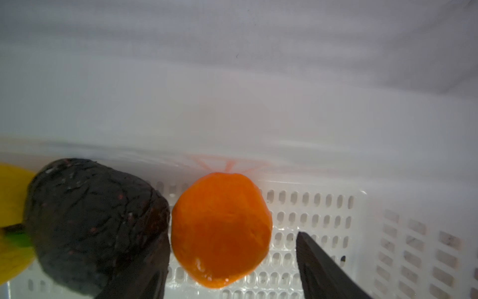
distance, fingertips to the orange fruit located at 219,233 - 0.5 in
finger-to-dark grey-black fruit located at 95,219 gap - 2.7 in
axial distance tip to the white perforated basket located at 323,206 - 1.5 in
